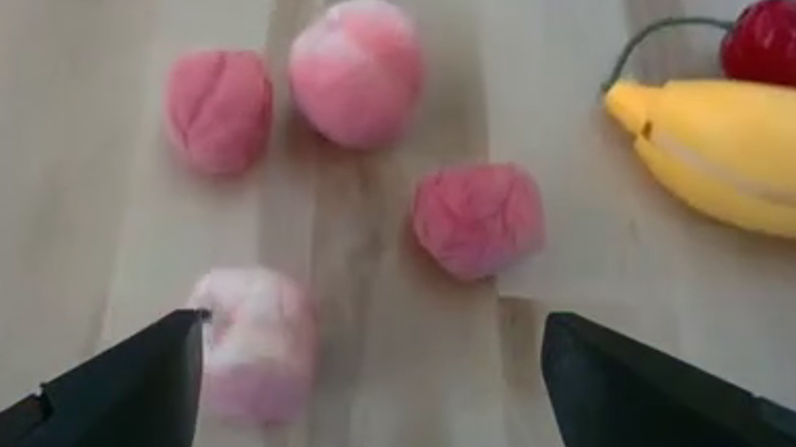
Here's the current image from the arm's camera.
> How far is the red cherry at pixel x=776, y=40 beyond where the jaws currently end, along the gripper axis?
The red cherry at pixel x=776, y=40: 81 millimeters.
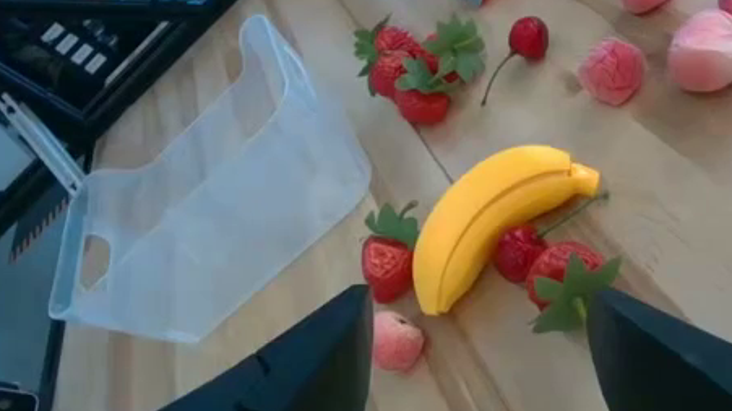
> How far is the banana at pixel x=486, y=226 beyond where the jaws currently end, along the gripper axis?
The banana at pixel x=486, y=226: 118 millimeters.
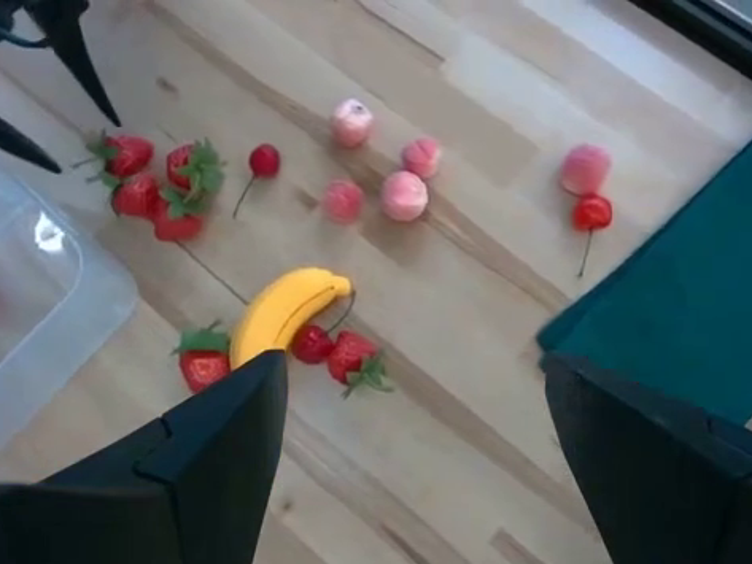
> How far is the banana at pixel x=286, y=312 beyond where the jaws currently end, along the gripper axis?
The banana at pixel x=286, y=312: 202 millimeters.
